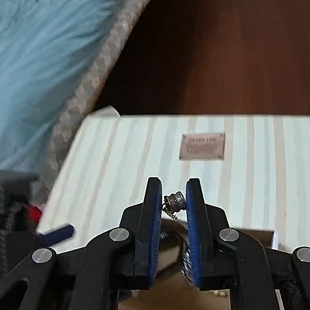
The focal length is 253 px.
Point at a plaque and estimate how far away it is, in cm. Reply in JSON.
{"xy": [202, 147], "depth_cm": 40.8}
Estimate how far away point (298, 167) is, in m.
0.329
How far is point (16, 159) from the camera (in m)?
0.450
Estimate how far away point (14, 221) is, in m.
0.131
